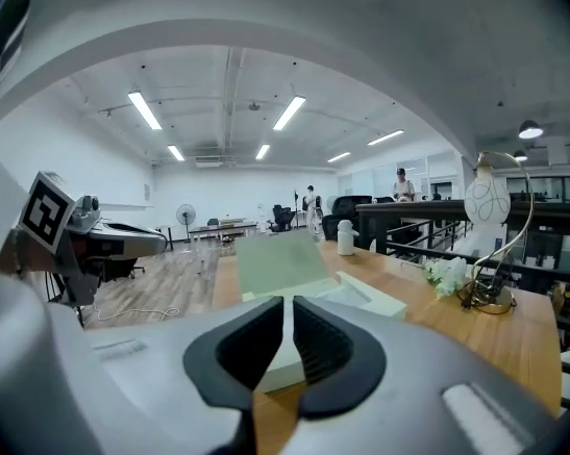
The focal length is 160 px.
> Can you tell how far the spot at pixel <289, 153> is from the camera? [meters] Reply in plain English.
I'd say 5.83 metres.
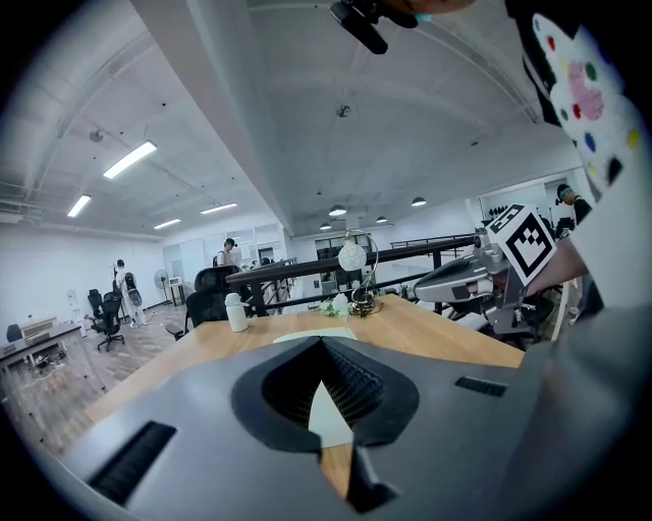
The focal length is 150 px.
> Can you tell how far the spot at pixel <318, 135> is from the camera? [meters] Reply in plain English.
I'd say 2.65 metres.
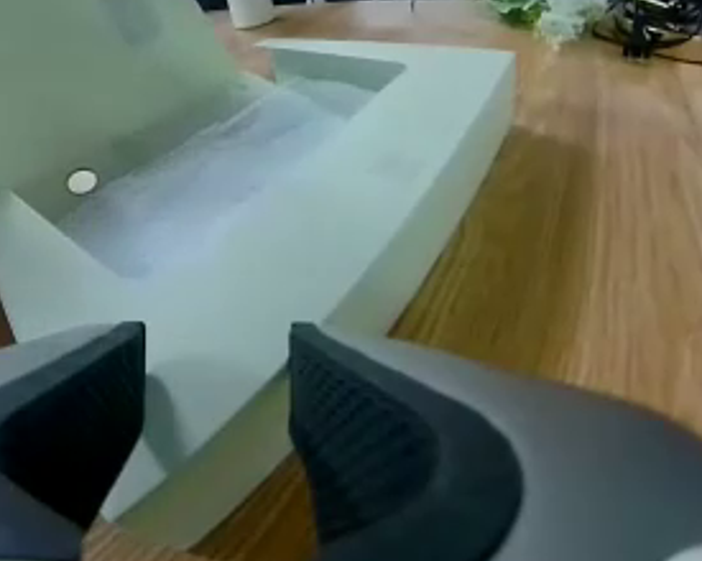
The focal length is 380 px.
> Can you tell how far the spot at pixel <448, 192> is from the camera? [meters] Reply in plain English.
I'd say 0.20 metres.
